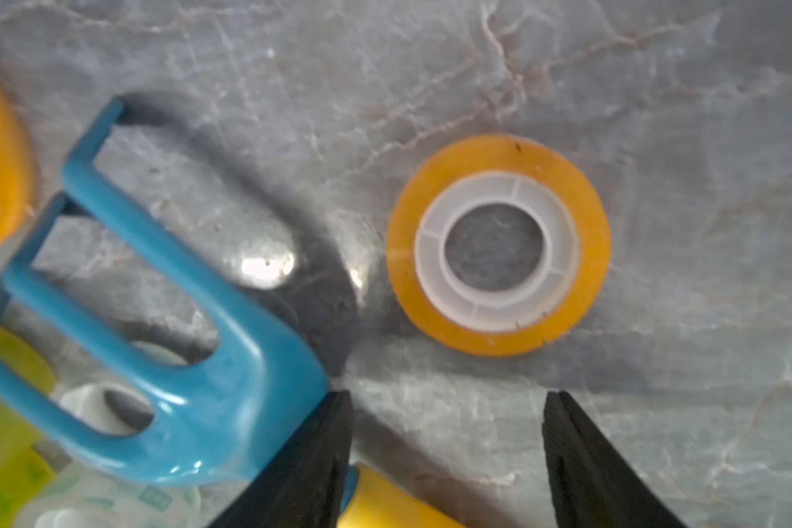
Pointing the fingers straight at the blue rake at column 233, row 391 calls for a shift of 5.0 centimeters left and 1.7 centimeters up.
